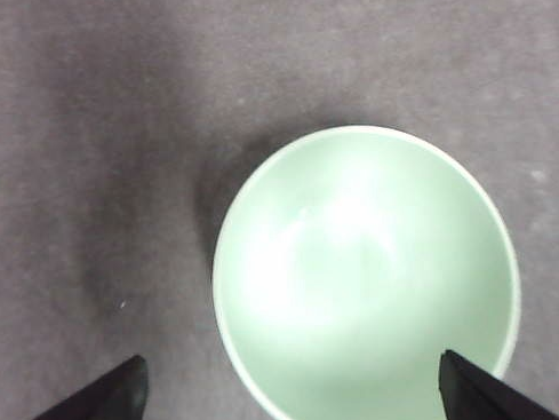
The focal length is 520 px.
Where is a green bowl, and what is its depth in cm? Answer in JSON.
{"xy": [364, 260], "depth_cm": 27.2}
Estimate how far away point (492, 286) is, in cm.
24.3
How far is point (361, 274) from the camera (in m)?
0.27
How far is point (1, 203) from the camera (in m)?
0.25
